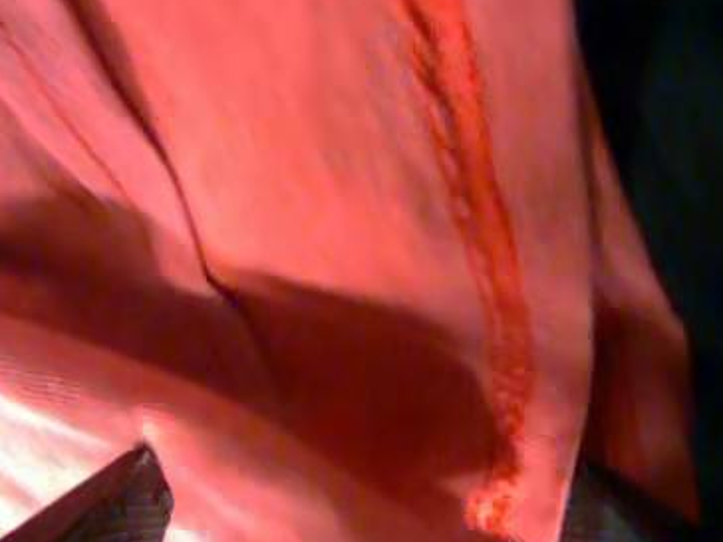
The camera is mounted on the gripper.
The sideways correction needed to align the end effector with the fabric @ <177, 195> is 2.5 centimetres left.
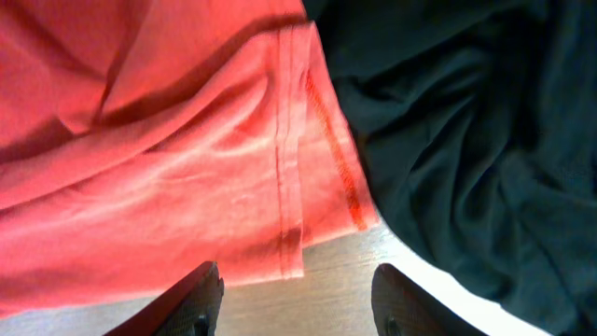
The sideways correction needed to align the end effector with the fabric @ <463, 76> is 8.9 centimetres right.
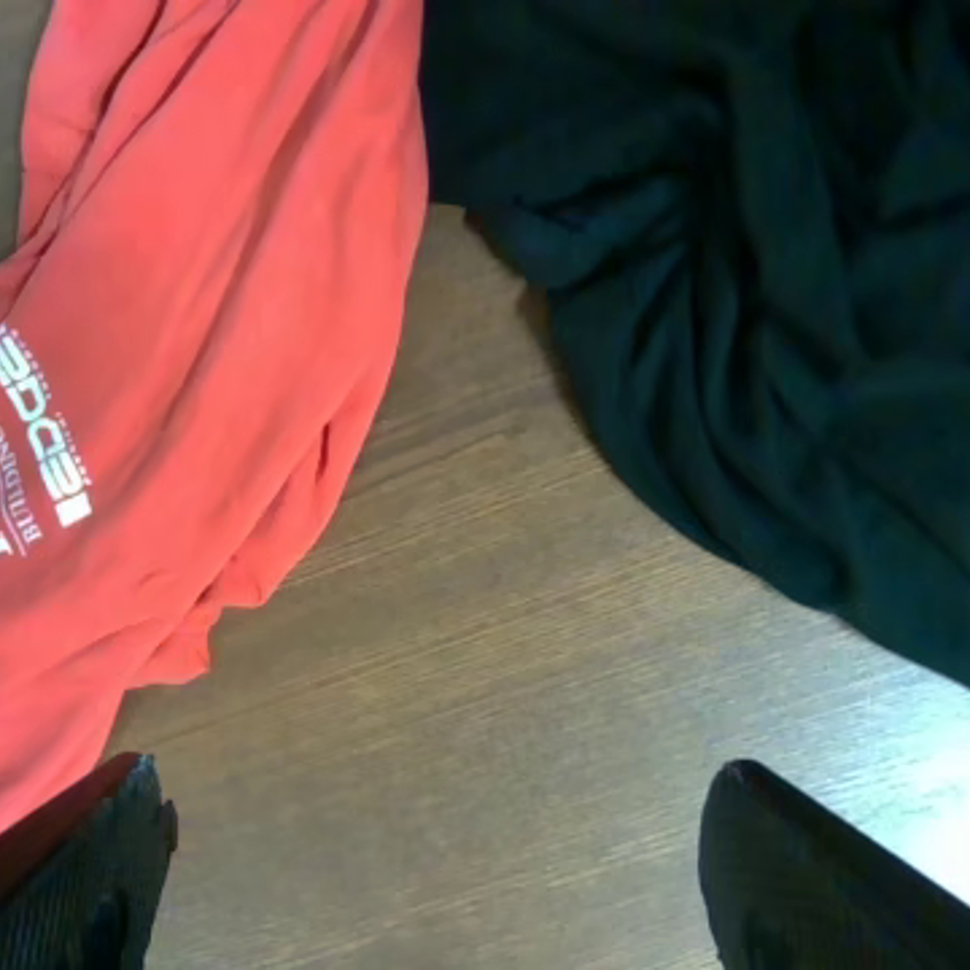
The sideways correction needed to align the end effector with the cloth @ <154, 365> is 11.7 centimetres left.
